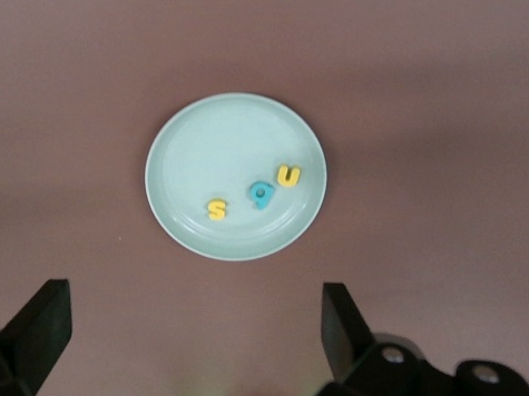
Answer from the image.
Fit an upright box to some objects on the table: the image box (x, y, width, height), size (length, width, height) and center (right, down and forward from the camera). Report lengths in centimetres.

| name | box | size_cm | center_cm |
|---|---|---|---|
| light green plate | [145, 93, 181, 167] | [19.3, 19.0, 1.8] | [-3.3, -2.1, 48.6] |

